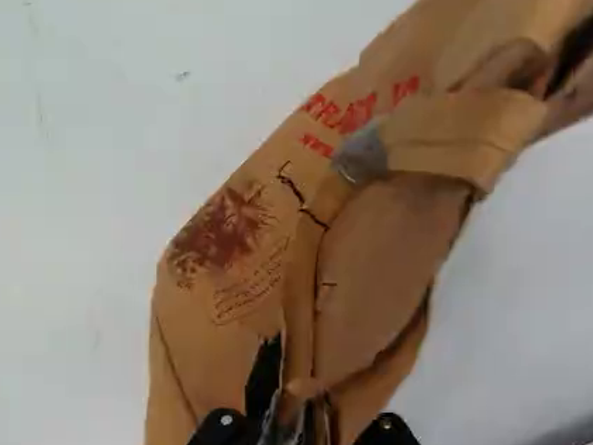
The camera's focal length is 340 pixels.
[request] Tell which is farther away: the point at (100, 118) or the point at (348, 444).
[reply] The point at (100, 118).
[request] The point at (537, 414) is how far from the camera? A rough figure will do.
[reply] About 40 cm.
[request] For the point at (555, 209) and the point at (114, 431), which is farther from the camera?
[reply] The point at (114, 431).
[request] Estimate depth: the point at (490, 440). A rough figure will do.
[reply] About 41 cm.
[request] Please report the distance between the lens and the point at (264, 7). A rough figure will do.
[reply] About 37 cm.
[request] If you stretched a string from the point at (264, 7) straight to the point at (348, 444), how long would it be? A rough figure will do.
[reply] About 39 cm.
